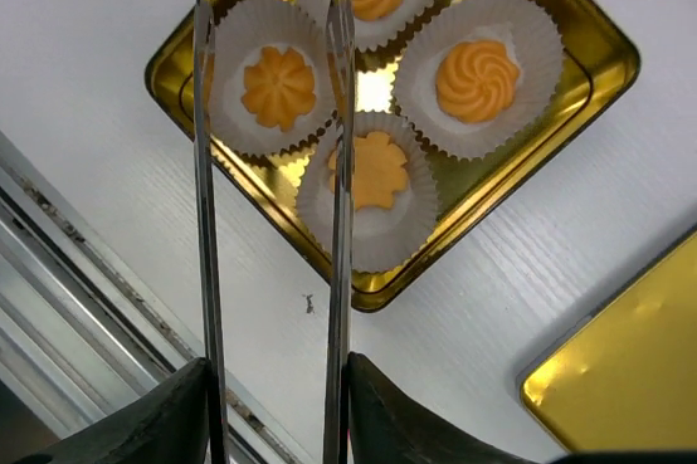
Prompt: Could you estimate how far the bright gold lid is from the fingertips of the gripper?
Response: 24.5 cm

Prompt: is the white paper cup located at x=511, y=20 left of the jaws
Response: No

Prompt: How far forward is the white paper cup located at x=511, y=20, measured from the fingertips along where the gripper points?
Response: 18.3 cm

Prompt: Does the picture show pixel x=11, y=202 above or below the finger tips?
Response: Above

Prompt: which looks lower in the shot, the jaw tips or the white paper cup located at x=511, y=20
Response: The jaw tips

